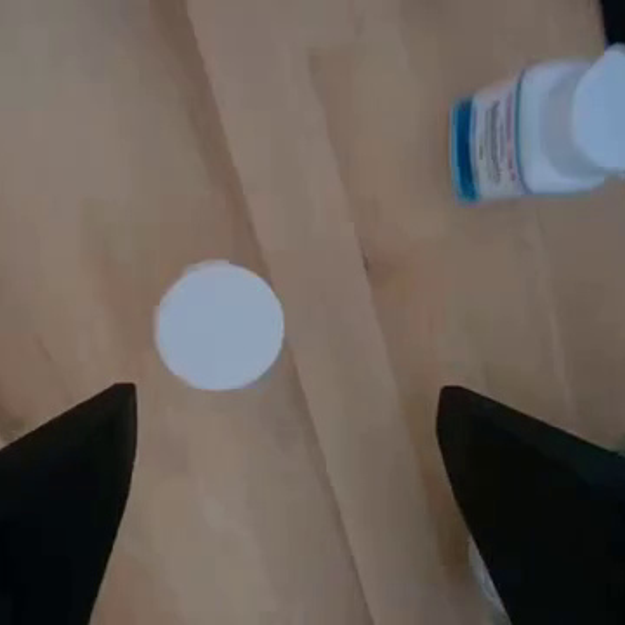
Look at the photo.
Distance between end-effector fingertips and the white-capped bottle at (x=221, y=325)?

Looks like 9.0 centimetres.

